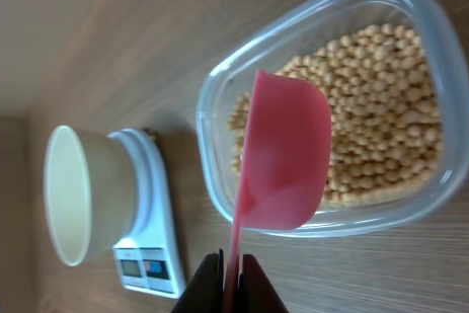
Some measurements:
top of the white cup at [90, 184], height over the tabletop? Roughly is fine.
Roughly 10 cm
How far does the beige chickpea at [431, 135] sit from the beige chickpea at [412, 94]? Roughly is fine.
Roughly 2 cm
